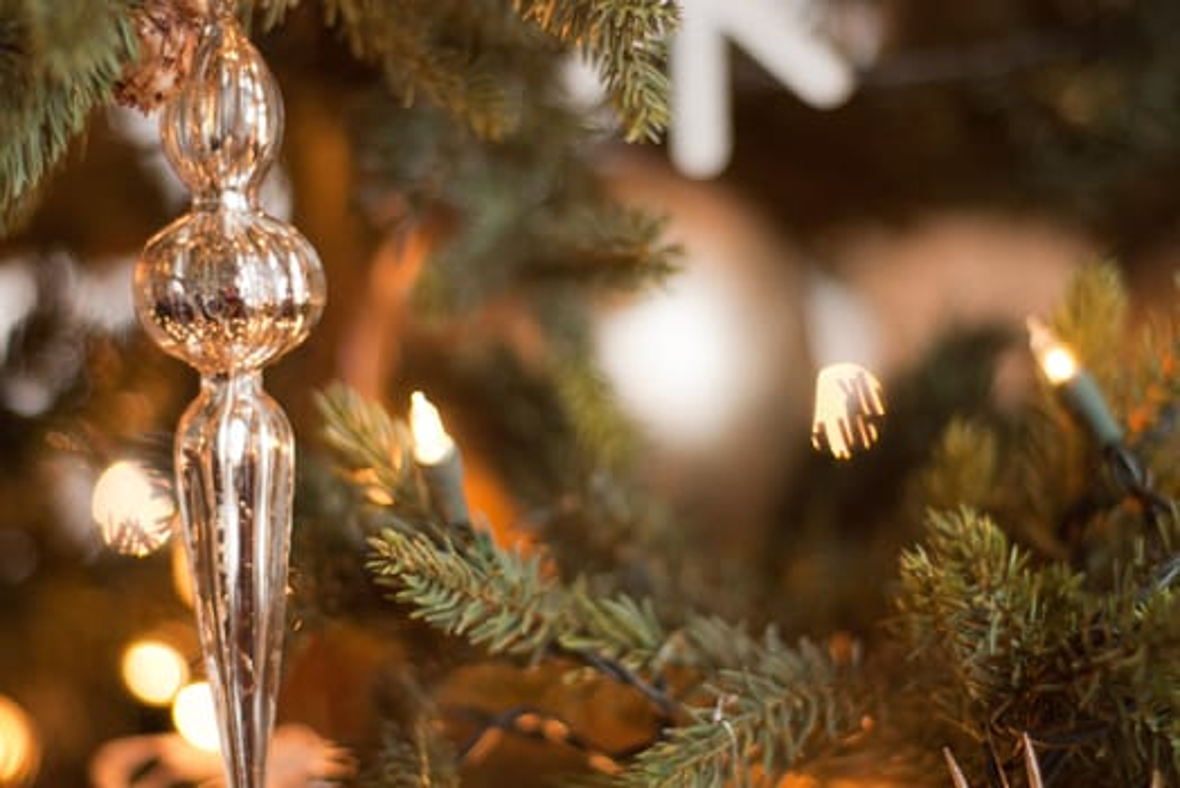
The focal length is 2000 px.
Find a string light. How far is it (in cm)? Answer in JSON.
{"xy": [1073, 383], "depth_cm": 48.3}
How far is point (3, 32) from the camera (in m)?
0.41
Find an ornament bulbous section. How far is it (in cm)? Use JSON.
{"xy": [228, 289], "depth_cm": 42.2}
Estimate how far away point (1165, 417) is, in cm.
48.9
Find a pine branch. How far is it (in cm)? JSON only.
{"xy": [510, 602], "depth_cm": 45.3}
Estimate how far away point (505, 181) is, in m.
0.62
